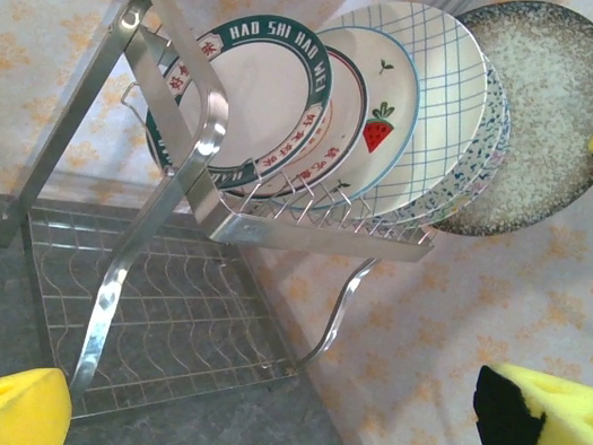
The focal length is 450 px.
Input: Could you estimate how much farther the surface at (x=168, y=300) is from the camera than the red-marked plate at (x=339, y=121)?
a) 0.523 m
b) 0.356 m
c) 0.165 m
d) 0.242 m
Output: d
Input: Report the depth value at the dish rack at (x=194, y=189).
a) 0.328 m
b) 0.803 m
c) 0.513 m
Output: a
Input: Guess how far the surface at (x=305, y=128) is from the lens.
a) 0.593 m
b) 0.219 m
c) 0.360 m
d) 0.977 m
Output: c
